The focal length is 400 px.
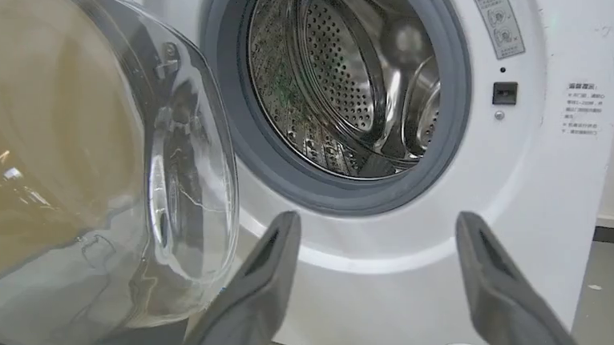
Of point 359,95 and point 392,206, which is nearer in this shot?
point 392,206

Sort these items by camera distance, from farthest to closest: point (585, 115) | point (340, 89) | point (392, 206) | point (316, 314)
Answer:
point (340, 89) → point (316, 314) → point (392, 206) → point (585, 115)

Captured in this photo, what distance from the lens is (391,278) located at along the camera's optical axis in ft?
1.665

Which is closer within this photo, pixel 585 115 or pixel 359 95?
pixel 585 115

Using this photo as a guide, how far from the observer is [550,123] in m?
0.332

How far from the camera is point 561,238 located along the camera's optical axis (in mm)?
369

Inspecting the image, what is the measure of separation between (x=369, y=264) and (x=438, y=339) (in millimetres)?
145

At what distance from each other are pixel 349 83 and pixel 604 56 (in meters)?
0.514

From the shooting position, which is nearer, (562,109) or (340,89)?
(562,109)

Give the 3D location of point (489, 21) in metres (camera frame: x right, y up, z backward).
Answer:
(0.164, 0.138, -0.343)

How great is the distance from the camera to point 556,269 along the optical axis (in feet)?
1.264

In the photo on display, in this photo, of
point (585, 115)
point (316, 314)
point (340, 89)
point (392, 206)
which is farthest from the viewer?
point (340, 89)

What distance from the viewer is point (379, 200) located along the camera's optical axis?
19.06 inches

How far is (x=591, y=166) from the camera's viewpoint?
0.328m

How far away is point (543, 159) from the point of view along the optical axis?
348 millimetres

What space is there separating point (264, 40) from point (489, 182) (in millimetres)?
368

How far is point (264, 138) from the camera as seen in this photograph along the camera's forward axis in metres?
0.594

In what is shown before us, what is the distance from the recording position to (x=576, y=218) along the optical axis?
35.3 cm

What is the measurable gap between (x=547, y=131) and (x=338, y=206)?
0.894 ft

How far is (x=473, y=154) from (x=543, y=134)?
3.04 inches

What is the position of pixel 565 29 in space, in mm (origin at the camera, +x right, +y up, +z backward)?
(210, 119, -299)

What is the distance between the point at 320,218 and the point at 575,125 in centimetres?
33.4

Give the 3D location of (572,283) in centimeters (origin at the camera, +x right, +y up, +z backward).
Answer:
(29.0, -12.1, -38.3)
